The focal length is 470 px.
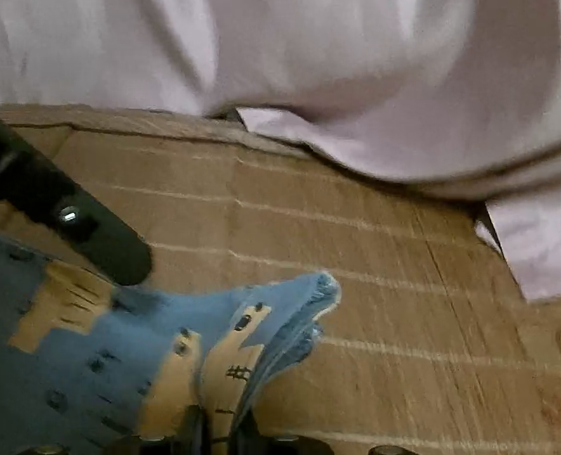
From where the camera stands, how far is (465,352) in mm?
274

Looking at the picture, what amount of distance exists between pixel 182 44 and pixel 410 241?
276mm

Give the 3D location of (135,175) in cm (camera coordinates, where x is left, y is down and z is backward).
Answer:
(11.2, -4.3, -36.0)

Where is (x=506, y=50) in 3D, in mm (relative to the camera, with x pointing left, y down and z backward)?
(-163, -131, -296)

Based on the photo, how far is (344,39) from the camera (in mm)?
375

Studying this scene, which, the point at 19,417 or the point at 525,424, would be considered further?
the point at 525,424

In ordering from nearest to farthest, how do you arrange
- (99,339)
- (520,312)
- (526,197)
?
(99,339) → (520,312) → (526,197)

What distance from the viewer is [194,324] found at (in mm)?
232

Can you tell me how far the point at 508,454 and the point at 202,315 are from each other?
0.18 metres

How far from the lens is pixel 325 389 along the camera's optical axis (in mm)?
229

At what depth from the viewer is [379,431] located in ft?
0.70

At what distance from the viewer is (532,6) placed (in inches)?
10.19

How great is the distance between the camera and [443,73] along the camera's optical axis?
1.156ft

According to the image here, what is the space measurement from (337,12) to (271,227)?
19.1 cm

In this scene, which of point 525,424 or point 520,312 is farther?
point 520,312

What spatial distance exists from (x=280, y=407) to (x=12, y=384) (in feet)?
0.42

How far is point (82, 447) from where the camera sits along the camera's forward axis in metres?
0.17

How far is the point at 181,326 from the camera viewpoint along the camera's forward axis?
0.759ft

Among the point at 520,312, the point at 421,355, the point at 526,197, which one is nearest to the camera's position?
the point at 421,355

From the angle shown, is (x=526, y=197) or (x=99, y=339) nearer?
(x=99, y=339)

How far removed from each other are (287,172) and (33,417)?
0.29 metres

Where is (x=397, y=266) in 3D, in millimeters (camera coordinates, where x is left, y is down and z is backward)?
(-84, 26, -330)
